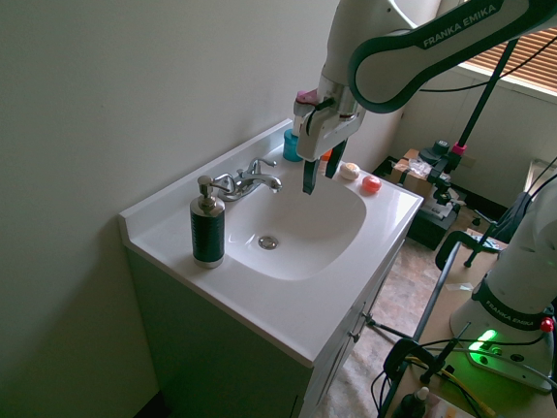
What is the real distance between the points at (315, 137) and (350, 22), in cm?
17.5
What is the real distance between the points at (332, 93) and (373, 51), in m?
0.144
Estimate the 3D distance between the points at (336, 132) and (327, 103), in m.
0.068
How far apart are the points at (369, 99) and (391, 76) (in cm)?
4.2
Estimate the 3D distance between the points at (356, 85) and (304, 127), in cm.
13.4
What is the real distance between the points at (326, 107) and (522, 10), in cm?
29.6
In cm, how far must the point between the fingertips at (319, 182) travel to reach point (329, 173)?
4.1
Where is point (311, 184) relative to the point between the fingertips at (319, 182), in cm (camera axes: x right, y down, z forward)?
-1.9, 1.1, -5.2
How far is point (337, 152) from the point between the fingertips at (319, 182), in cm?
7.2
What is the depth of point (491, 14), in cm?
43.7
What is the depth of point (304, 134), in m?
0.645
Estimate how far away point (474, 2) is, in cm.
44.1
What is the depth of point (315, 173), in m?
0.729
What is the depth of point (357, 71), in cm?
51.9
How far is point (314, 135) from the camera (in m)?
0.637
